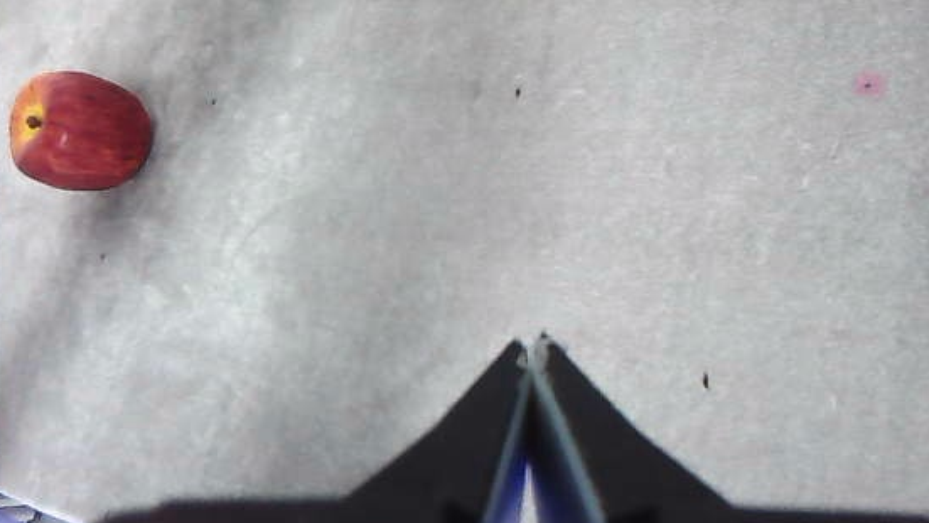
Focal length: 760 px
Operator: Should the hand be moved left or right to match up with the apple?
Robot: left
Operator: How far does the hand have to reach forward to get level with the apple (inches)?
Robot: 12.4 inches
